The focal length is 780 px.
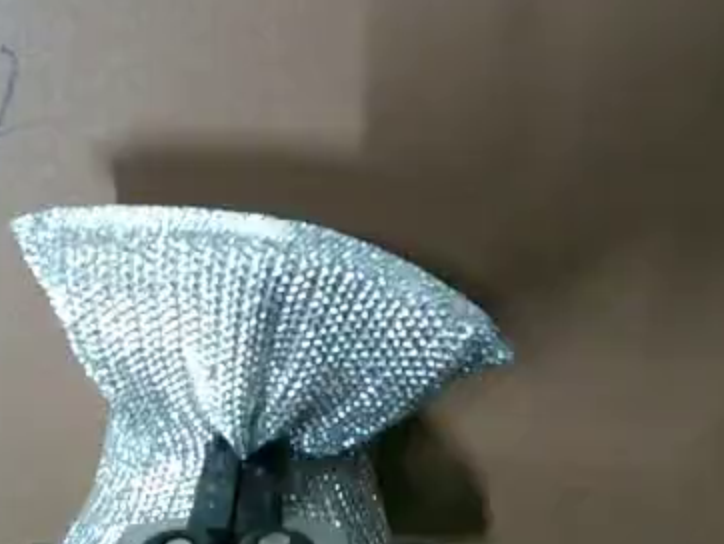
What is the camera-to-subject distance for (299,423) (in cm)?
14.9

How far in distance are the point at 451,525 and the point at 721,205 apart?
10.7cm

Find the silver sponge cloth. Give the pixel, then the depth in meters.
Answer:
[269,317], 0.140 meters

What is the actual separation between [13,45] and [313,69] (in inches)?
2.17

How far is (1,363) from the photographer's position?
0.177 meters

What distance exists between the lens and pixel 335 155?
0.148 metres

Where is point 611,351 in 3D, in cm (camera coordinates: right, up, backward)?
(5.5, -1.7, -17.9)

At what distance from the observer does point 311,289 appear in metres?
0.139

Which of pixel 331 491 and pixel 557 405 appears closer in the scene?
pixel 331 491

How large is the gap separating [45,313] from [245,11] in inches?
3.28

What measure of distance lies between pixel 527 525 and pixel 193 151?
0.135m

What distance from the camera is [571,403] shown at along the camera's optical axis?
0.618ft

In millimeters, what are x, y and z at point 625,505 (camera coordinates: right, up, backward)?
(66, -59, -209)

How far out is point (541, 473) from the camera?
20.2 cm

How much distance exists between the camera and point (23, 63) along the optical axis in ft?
0.445

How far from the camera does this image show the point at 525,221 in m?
0.159

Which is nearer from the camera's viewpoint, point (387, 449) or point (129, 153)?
point (129, 153)

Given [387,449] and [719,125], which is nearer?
[719,125]
